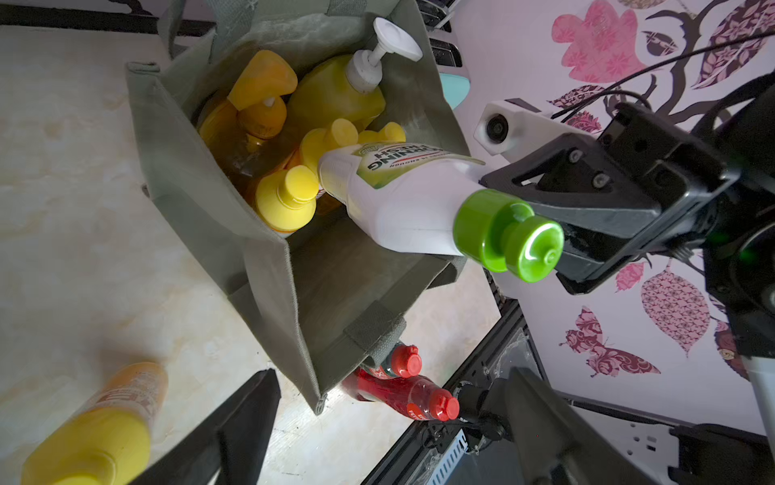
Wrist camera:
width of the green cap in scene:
0.029 m
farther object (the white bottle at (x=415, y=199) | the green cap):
The white bottle
